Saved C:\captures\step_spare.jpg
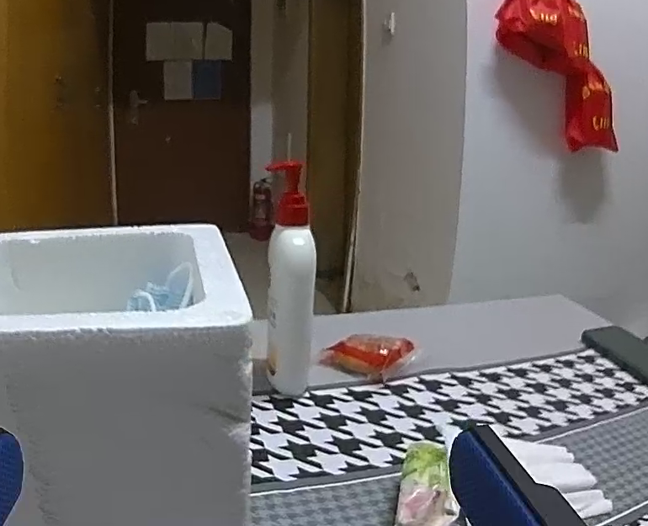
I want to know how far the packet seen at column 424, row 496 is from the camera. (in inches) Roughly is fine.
11
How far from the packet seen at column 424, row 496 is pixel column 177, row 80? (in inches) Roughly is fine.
147
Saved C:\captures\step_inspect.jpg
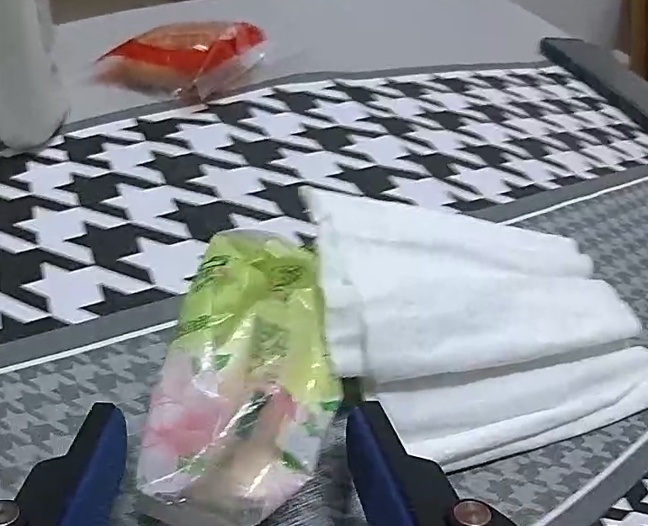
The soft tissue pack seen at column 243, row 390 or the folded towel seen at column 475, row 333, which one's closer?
soft tissue pack
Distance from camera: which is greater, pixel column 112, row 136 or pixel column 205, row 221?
pixel column 112, row 136
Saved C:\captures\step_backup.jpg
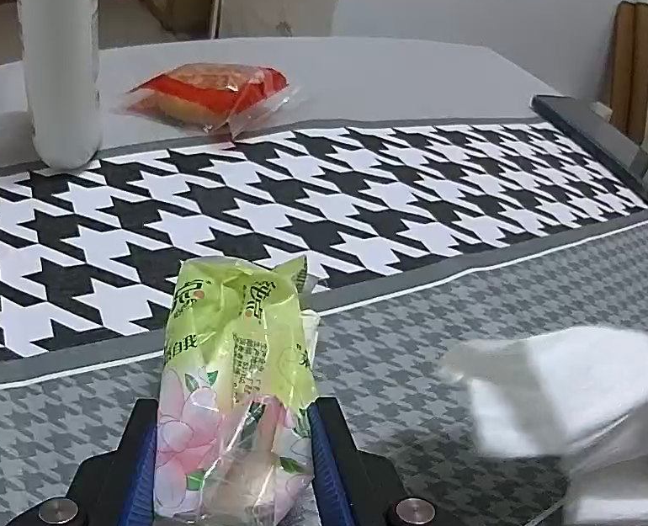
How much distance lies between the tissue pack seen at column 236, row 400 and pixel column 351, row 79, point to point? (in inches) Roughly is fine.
12
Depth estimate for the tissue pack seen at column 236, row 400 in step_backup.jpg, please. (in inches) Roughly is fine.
4
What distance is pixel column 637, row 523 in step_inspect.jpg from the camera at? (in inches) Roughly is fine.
5
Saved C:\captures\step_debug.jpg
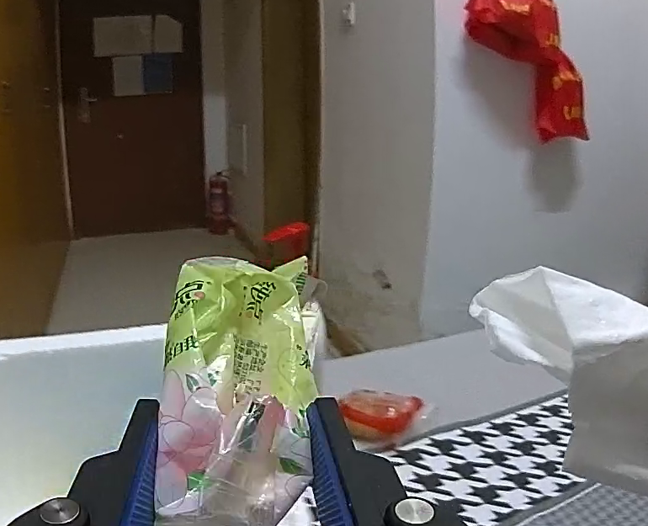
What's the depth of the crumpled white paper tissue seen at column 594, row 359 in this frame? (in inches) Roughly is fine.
5
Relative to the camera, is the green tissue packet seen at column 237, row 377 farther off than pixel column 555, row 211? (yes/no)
No.
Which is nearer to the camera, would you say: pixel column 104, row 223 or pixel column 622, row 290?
pixel column 622, row 290
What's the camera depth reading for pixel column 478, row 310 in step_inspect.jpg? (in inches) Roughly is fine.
6
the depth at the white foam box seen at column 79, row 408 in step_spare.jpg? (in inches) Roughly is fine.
8
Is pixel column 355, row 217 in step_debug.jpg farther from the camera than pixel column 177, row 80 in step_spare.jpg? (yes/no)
No.
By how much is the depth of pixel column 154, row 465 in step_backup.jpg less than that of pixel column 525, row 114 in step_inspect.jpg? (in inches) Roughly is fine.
7
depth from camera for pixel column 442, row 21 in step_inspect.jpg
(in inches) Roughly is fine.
15
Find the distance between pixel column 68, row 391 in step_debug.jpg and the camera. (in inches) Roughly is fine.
10
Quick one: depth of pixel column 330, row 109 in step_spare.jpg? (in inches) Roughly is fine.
111
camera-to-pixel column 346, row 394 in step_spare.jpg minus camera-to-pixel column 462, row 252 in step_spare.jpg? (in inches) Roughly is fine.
-42
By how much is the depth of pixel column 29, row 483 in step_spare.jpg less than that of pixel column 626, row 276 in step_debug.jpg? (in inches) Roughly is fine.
69
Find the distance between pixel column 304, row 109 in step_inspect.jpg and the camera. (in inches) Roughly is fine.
10
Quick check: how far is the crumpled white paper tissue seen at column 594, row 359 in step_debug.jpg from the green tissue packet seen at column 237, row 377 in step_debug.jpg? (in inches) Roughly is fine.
4
